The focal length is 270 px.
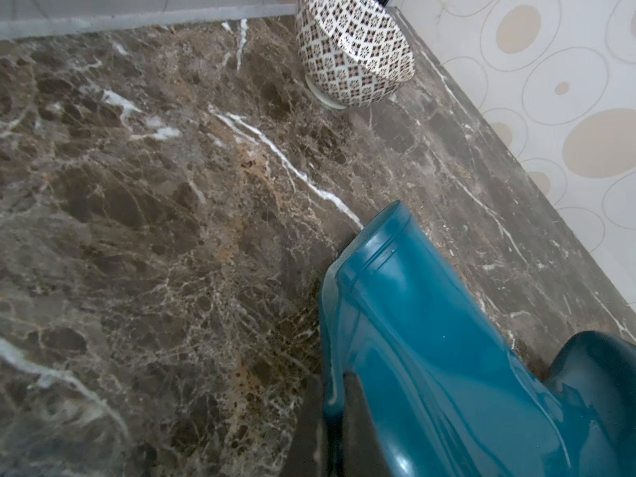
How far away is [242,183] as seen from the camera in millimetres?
185

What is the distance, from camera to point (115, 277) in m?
0.134

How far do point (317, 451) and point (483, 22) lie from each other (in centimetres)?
59.0

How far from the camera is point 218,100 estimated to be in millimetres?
202

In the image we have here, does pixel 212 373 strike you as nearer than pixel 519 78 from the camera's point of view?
Yes

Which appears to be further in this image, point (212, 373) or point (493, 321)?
point (493, 321)

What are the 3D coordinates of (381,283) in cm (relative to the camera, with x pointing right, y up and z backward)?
(4.0, -2.6, -16.4)

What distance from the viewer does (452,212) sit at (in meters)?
0.292

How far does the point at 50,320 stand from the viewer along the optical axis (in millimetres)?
118

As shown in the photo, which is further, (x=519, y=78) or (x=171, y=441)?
(x=519, y=78)

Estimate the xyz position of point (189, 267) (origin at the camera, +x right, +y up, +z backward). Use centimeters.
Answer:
(-7.0, -1.5, -15.0)

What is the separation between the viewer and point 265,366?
0.149 metres

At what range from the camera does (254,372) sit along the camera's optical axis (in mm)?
145

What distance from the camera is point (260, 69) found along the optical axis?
0.235 m

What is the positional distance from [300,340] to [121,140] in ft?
0.494

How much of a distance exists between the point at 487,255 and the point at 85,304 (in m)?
0.341

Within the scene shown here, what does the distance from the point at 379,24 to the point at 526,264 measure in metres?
0.316

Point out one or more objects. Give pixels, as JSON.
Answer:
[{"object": "patterned bowl", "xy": [355, 54]}]
